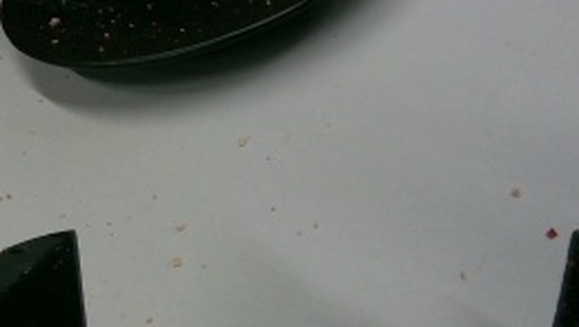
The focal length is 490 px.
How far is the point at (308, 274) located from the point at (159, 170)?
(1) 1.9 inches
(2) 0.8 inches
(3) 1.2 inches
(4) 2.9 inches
(4) 2.9 inches
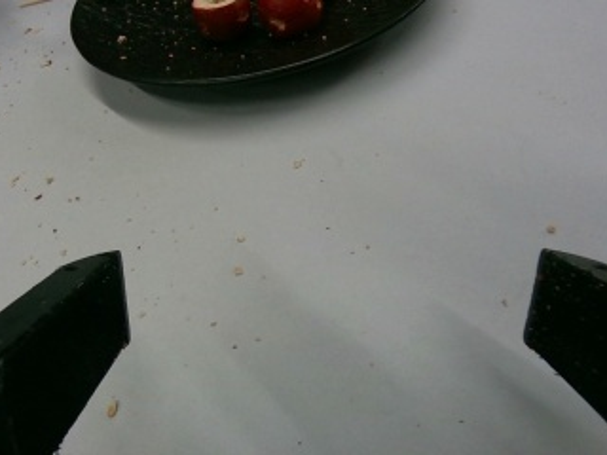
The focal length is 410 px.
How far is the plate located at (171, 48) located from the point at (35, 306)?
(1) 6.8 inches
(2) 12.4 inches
(1) 6.8 inches
